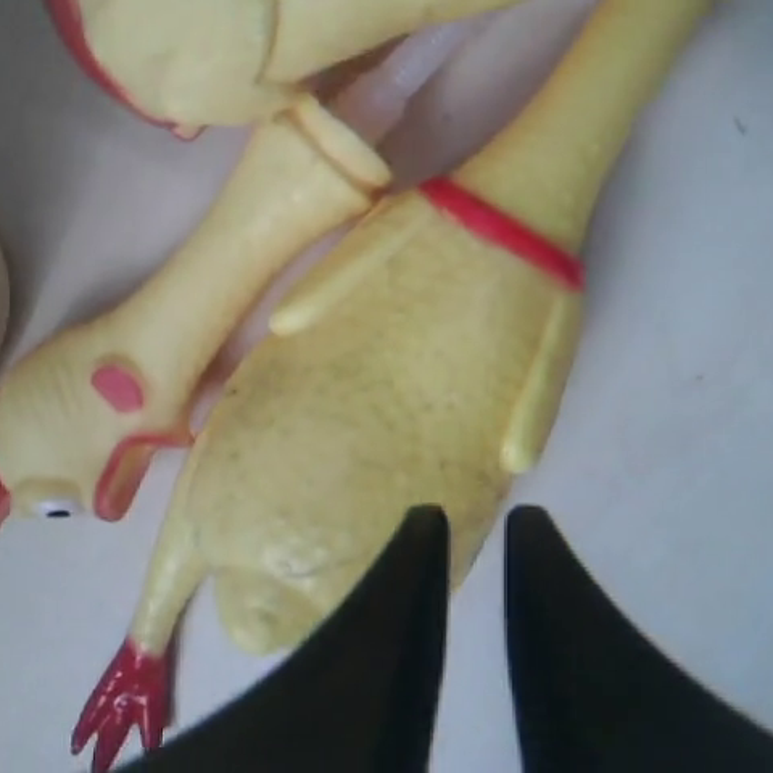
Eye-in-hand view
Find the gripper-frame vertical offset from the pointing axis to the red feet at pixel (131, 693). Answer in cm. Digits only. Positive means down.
12.2
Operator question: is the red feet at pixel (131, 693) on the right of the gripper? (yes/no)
no
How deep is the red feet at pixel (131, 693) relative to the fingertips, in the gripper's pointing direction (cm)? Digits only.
10.2
